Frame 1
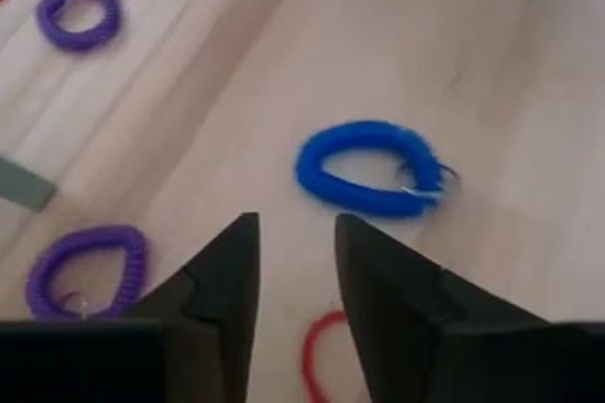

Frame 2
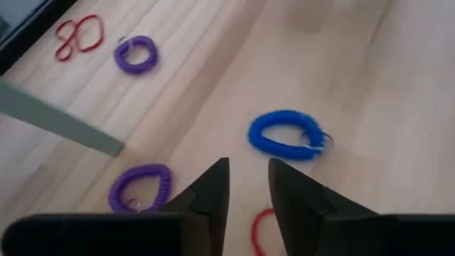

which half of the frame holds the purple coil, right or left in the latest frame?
left
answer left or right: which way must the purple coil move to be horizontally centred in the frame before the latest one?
right
